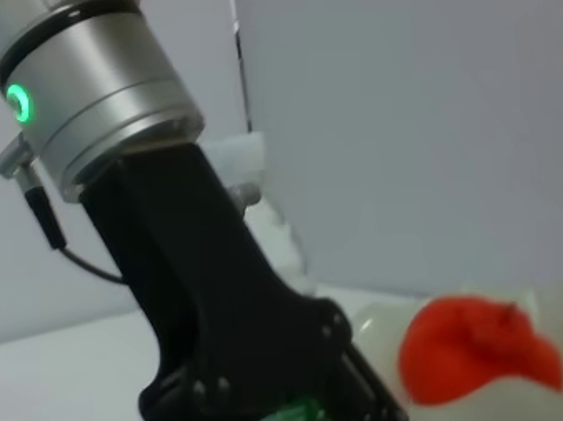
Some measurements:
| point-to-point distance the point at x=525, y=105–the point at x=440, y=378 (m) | 0.287 |
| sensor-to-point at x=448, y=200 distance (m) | 0.829 |
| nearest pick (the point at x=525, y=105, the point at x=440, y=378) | point at x=440, y=378 |
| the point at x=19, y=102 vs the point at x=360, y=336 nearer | point at x=19, y=102 |
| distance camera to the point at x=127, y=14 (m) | 0.347 |
